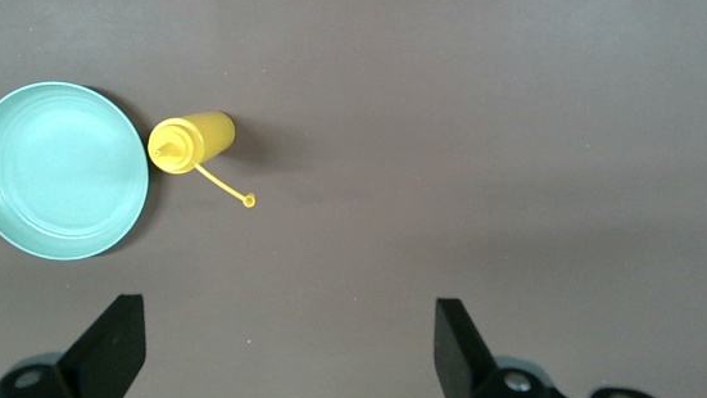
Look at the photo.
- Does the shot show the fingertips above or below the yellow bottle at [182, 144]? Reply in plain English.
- The fingertips appear below the yellow bottle at [182, 144] in the shot.
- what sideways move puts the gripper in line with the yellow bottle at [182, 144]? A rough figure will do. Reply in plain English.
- Just about 10 cm to the left.
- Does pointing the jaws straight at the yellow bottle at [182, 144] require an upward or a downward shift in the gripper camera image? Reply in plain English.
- Go up to aim at the yellow bottle at [182, 144].
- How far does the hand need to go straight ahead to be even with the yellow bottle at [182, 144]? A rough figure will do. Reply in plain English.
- 25 cm along the approach axis.
